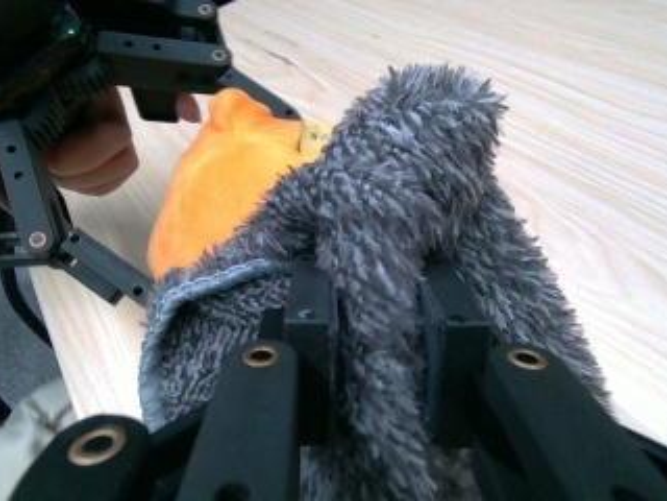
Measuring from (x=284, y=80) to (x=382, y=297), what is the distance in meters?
0.338

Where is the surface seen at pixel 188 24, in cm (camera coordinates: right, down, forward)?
(-5.5, -8.6, 17.0)

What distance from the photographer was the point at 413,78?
9.1cm

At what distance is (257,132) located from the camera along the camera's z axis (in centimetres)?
13.1

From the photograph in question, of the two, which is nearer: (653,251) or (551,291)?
(551,291)

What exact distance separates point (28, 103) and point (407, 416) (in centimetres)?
16.0

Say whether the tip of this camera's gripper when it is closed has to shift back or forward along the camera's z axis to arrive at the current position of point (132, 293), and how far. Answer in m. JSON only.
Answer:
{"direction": "forward", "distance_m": 0.025}

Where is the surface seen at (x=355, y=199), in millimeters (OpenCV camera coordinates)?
(4, -9, 83)

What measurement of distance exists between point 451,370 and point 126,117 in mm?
181

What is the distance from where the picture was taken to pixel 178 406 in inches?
3.63

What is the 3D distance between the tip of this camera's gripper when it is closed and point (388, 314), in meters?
0.034

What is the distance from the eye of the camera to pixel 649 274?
207 millimetres

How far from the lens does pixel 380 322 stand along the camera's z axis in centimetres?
7.8

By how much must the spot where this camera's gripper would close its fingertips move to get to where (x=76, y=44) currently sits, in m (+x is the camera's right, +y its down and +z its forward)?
(-0.095, -0.080, 0.041)

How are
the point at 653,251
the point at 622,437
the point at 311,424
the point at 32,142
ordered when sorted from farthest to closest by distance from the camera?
the point at 653,251 → the point at 32,142 → the point at 311,424 → the point at 622,437

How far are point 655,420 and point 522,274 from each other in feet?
0.404

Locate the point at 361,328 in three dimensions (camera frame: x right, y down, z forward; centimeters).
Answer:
(0.5, 1.3, 7.8)

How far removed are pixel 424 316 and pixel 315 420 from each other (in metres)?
0.026

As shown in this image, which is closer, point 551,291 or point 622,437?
point 622,437

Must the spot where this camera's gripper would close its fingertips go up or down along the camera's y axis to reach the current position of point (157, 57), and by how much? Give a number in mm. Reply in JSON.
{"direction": "up", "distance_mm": 77}

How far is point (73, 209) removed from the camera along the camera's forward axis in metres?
0.313

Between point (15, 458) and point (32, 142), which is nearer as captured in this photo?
point (32, 142)

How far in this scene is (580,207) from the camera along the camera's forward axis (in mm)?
238

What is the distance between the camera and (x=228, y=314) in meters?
0.095

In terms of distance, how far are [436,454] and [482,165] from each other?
5.5 centimetres

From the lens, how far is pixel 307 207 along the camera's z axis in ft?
0.293

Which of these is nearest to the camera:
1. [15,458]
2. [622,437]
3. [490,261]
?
[622,437]
